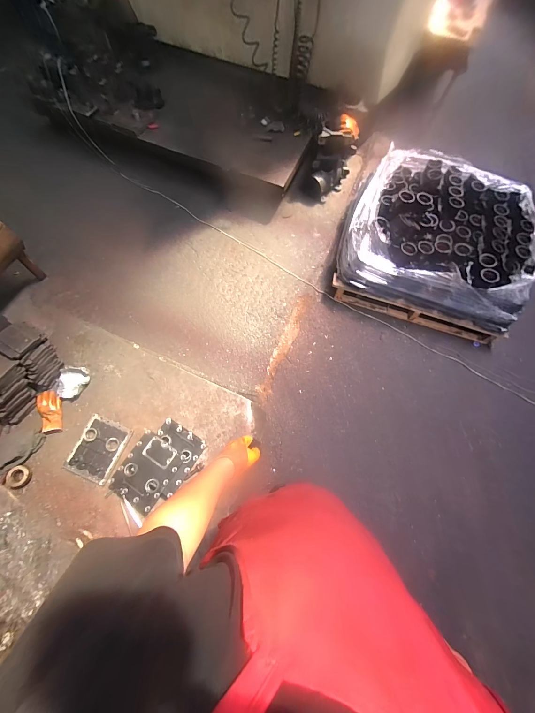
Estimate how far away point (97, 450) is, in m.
1.223
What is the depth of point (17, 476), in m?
1.160
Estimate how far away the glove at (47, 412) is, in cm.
124.5
